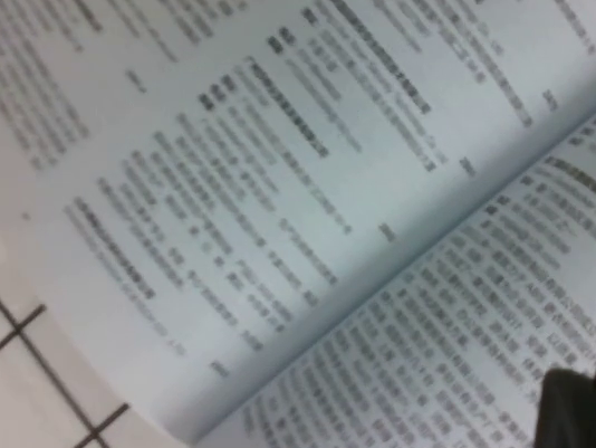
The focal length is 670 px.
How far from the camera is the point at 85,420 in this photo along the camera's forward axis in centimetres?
25.9

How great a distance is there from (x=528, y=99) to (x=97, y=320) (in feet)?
0.59

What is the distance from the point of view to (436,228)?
24.7 cm

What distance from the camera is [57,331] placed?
0.872ft

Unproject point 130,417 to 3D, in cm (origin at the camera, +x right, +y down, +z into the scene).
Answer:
(-6.3, 7.3, 25.7)

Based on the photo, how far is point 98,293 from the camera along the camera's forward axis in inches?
10.35

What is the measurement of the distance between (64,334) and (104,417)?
1.40 inches

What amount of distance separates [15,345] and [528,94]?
216 mm

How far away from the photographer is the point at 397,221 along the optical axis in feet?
0.81

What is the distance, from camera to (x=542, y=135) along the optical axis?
0.25m

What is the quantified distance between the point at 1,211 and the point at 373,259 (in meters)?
0.15

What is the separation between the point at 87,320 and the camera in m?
0.26

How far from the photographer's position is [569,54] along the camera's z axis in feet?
0.81

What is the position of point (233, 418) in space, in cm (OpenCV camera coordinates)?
(-2.4, 7.2, 25.2)

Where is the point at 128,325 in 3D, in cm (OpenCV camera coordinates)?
(-6.4, 3.9, 26.0)

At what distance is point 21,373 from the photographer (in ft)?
0.87

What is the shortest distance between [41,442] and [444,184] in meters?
0.18
